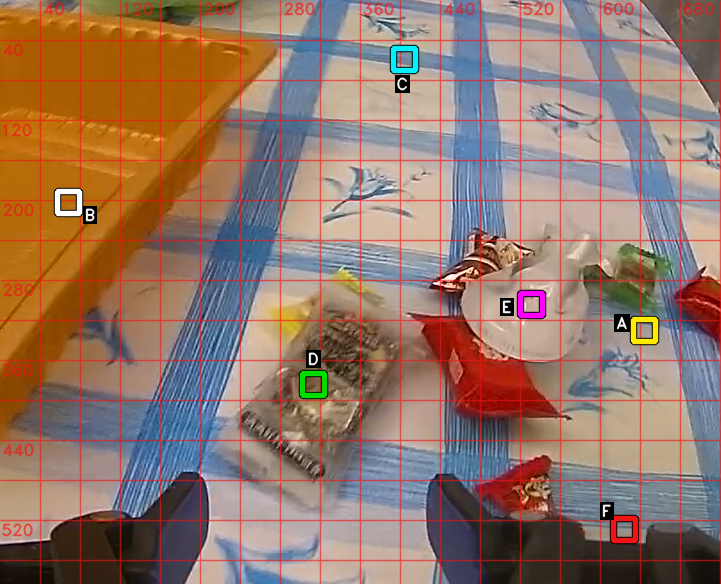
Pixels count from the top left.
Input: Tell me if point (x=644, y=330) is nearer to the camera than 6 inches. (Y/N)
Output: N
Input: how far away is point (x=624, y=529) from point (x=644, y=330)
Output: 4.3 inches
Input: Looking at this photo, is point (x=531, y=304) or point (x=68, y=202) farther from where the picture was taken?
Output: point (x=68, y=202)
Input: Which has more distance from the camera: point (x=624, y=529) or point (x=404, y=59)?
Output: point (x=404, y=59)
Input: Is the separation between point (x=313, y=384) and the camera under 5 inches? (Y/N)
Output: N
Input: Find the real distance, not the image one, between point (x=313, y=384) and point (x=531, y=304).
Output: 3.7 inches
